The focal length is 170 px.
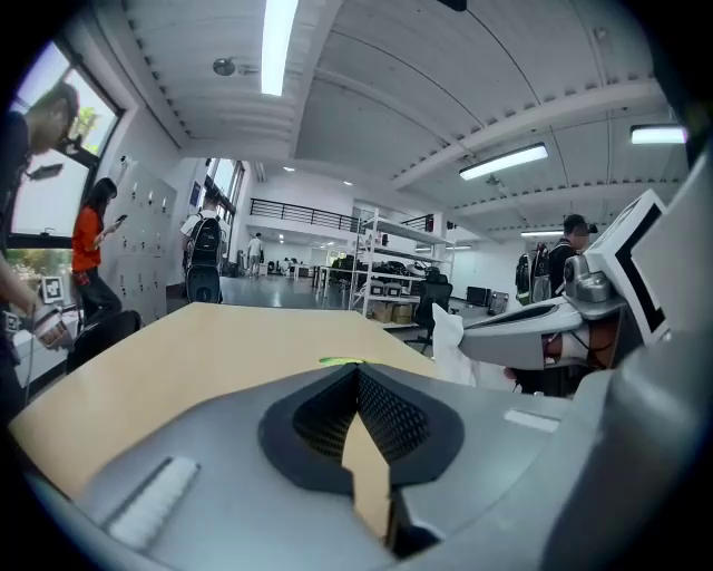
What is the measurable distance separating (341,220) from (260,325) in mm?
4967

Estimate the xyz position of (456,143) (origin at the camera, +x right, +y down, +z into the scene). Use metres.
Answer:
(1.234, -1.748, 1.537)

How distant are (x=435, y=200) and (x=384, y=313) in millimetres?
2774

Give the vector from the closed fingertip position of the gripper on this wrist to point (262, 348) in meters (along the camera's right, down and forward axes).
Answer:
(-0.296, 0.144, 0.350)

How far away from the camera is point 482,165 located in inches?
59.33

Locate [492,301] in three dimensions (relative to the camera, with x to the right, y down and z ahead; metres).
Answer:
(4.871, 0.618, 5.038)

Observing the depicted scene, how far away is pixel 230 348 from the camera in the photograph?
1.345 ft

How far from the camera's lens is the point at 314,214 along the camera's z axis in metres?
4.758

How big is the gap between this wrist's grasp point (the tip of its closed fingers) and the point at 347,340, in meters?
0.534

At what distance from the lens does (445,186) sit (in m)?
2.704

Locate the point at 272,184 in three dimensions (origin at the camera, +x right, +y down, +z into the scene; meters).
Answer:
(-2.485, -2.957, 4.258)

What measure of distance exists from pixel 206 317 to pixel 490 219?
5404 mm

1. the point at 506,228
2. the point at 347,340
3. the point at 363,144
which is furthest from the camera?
the point at 506,228

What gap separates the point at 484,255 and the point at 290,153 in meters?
6.155

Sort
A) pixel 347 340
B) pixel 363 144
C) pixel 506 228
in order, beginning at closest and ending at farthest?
pixel 347 340
pixel 363 144
pixel 506 228

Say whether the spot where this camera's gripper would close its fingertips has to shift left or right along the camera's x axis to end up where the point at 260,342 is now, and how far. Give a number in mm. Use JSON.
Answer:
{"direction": "left", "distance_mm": 322}

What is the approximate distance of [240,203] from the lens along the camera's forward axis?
14.138ft

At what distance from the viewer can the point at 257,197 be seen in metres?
4.228

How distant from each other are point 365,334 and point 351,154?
2.672 m

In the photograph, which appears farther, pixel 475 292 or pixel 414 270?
pixel 475 292

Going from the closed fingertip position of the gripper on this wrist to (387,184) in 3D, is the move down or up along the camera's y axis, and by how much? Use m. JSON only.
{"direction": "up", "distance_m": 1.925}

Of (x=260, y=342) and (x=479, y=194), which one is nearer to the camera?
(x=260, y=342)

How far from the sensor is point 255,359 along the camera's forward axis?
0.394 meters

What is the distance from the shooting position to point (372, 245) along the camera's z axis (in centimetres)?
235.9

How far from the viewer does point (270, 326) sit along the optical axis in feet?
2.104

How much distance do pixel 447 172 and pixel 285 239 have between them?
176.04 inches

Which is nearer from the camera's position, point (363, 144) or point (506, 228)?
point (363, 144)
